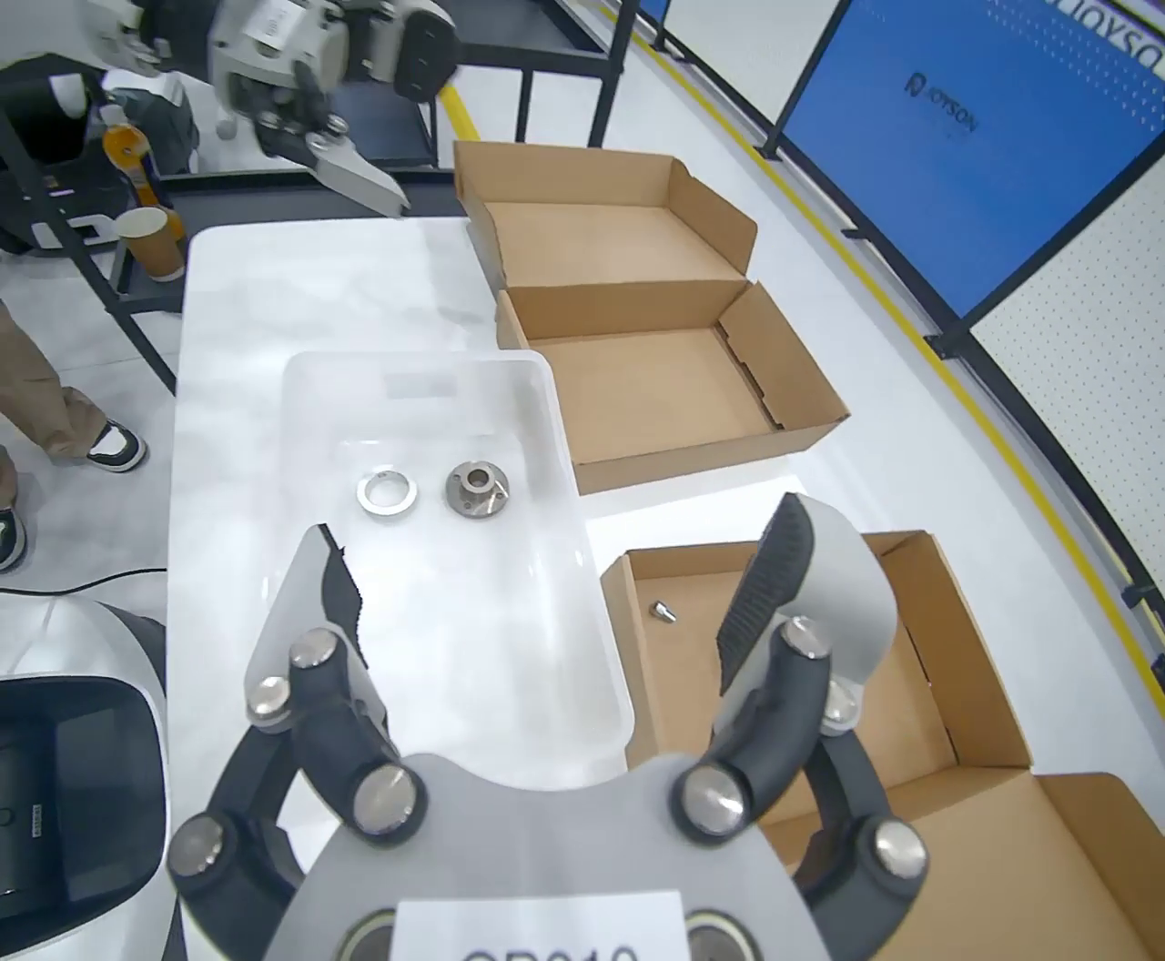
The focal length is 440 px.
Input: Could you tell me the width of the hub?
A. 36 mm B. 54 mm C. 80 mm D. 119 mm
Output: B. 54 mm
Input: Roughly how far is the hub at (x=473, y=487) from the paper cup at (x=151, y=242) in the actual scene?
A. 319 mm B. 690 mm C. 469 mm
Output: B. 690 mm
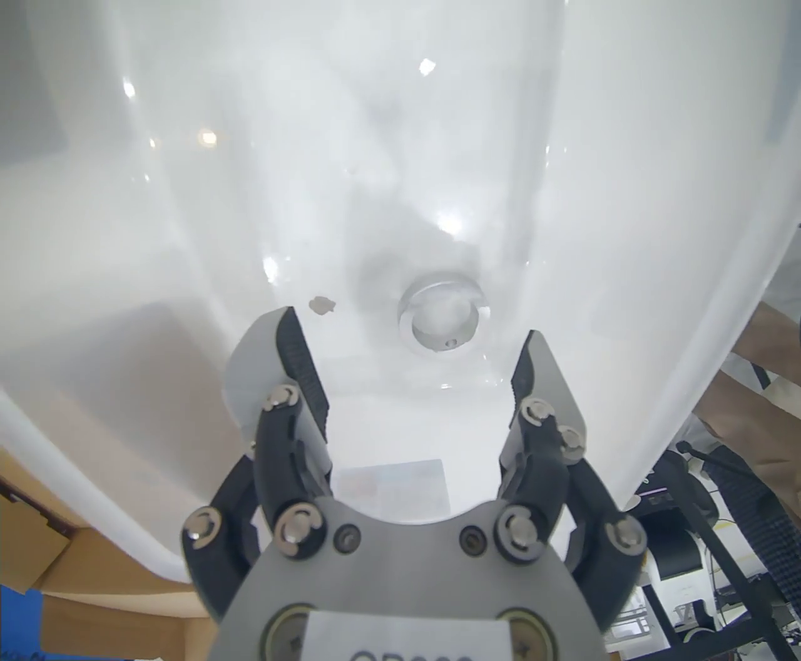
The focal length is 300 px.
Input: Could you tell me the width of the metal collar?
A. 52 mm B. 78 mm
Output: A. 52 mm
Input: Roughly how far is the white tray at (x=187, y=188) from the metal collar at (x=440, y=315) in the actual scene?
A. 266 mm B. 497 mm C. 931 mm D. 142 mm
Output: D. 142 mm
